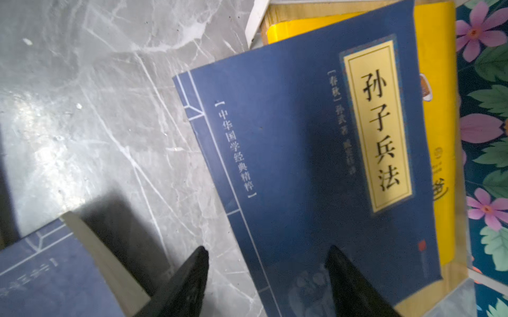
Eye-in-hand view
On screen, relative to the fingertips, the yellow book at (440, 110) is higher.
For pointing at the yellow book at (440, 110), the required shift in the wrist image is up.
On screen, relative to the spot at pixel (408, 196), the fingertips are lower.
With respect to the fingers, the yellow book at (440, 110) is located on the right.
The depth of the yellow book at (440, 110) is 13.5 centimeters.
